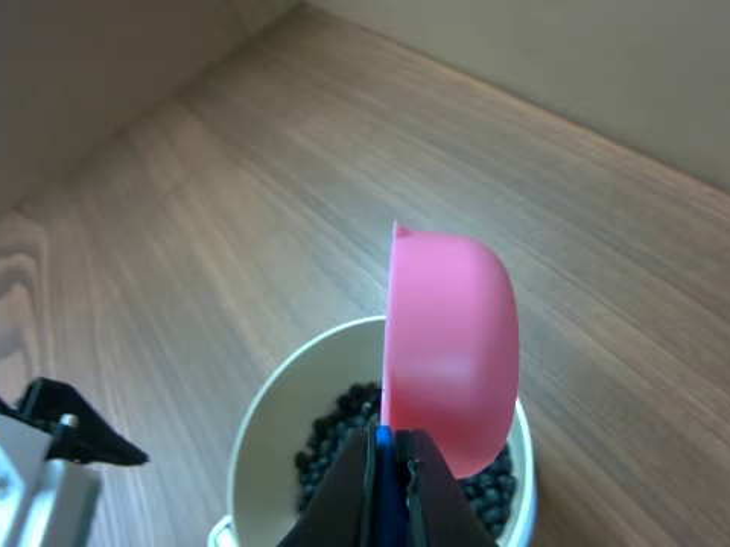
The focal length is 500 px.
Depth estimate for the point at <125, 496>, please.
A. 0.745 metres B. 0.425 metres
B
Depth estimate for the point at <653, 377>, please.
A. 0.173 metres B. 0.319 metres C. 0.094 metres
B
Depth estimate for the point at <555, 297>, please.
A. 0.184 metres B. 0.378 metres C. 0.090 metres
B
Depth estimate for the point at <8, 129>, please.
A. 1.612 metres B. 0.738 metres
B
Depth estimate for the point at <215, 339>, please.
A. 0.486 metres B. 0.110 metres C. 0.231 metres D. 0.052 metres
A
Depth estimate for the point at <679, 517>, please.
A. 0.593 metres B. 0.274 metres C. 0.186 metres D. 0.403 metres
B
